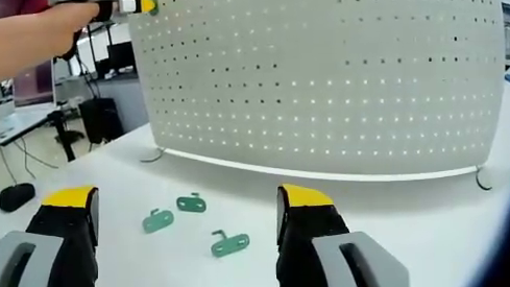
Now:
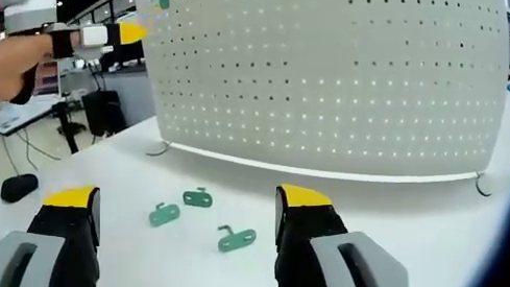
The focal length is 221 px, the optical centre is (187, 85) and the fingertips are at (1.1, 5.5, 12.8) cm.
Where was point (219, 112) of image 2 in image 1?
[211, 117]
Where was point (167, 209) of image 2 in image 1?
[161, 215]
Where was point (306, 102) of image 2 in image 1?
[297, 104]
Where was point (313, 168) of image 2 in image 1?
[306, 170]
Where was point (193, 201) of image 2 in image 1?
[187, 207]
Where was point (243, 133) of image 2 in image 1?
[235, 137]
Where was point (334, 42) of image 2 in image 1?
[324, 42]
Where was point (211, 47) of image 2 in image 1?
[201, 52]
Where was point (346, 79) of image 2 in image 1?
[338, 79]
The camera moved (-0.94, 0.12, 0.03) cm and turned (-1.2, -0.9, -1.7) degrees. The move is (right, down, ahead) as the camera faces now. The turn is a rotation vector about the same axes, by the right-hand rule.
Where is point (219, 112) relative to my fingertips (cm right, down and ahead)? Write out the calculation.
Match in image 1: (211, 117)
Lens distortion: small
Without the rotation = (211, 117) rotated by (1.2, 0.9, 1.7) degrees = (214, 113)
Parallax in x = 214 - 219 = -5 px, too small to triangulate
Depth ≈ 38.0 cm
Right of the camera = (x - centre x) × depth / focal length = (219 - 187) × 38.0 / 221 = 5.5 cm
Down from the camera = (y - centre y) × depth / focal length = (112 - 85) × 38.0 / 221 = 4.6 cm
Offset = (right, down, depth) - fingertips = (5.5, 4.6, 38.0) - (1.1, 5.5, 12.8) = (4.4, -0.9, 25.2) cm
Is that point where the fingertips would close? no
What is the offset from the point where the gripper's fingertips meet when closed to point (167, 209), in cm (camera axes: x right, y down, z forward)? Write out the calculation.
Match in image 1: (161, 215)
Lens distortion: too large to triangulate
Depth ≈ 26.0 cm
Right of the camera ≈ -2.6 cm
Down from the camera ≈ 16.4 cm
Offset = (right, down, depth) - fingertips = (-2.6, 16.4, 26.0) - (1.1, 5.5, 12.8) = (-3.7, 10.9, 13.2) cm
Is that point where the fingertips would close? no
